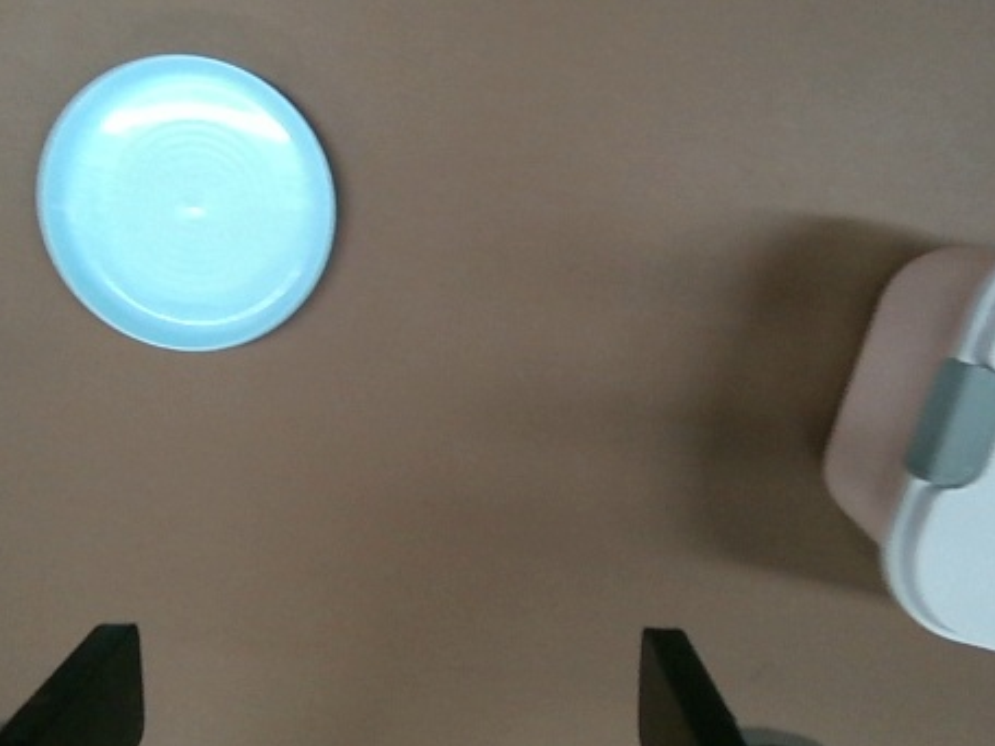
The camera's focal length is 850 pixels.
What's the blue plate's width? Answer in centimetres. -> About 18.8 cm.
